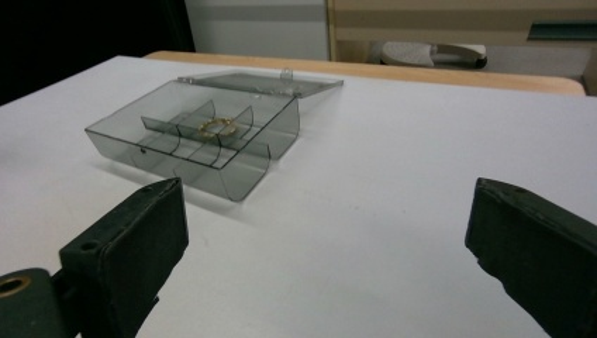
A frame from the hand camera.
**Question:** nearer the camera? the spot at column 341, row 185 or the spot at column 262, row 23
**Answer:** spot at column 341, row 185

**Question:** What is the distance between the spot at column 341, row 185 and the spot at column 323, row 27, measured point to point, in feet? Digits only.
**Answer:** 4.6

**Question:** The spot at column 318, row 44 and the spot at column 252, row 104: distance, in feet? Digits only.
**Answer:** 4.3

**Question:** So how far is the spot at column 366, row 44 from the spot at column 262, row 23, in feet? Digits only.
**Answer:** 2.4

